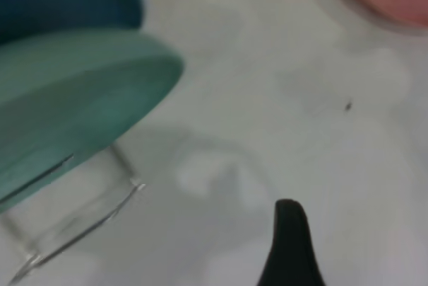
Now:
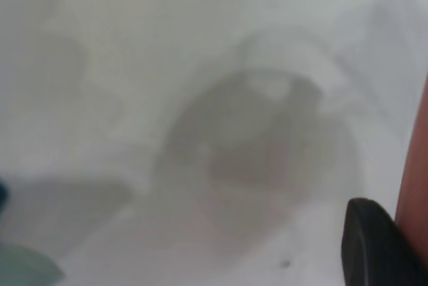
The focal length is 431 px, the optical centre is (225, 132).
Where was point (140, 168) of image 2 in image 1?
[224, 31]
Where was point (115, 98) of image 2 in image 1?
out of view
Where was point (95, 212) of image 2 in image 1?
[193, 67]
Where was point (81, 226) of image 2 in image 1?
[184, 78]
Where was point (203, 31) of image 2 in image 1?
out of view
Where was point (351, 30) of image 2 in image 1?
out of view
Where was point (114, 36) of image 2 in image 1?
out of view
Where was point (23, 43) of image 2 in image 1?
out of view
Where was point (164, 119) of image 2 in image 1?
out of view
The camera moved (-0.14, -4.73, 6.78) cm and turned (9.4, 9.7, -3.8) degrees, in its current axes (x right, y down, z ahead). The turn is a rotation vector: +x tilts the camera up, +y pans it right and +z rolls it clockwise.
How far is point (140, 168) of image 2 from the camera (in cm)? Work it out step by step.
Same point in image 1: (224, 31)
Lens distortion: small
Without the rotation = (224, 31) rotated by (-9.4, -9.7, 3.8) degrees = (155, 100)
Disparity in y = 100 - 168 = -68 px
Pixels from centre = 100 - 132 = -32 px
Depth = (focal length * move down - pixels from centre * move ahead) / disparity = (431 * (-4.73) - (-32) * 6.78) / (-68) = (-2038.63 - (-216.96)) / (-68) = -1821.67 / (-68) = 26.8 cm
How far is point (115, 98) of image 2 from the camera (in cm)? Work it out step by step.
Same point in image 1: out of view, so can't triangulate
Depth ≈ 27.9 cm
